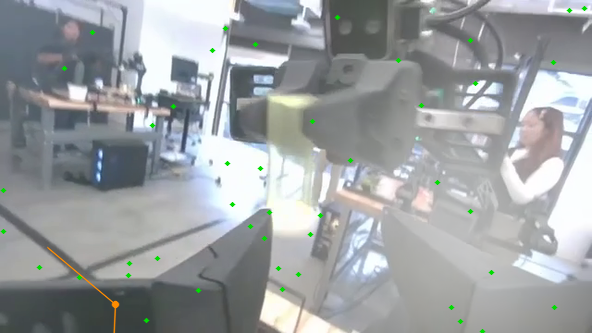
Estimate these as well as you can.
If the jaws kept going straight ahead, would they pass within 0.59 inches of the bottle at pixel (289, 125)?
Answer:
no
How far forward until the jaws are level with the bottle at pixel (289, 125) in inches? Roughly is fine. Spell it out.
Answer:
one inch
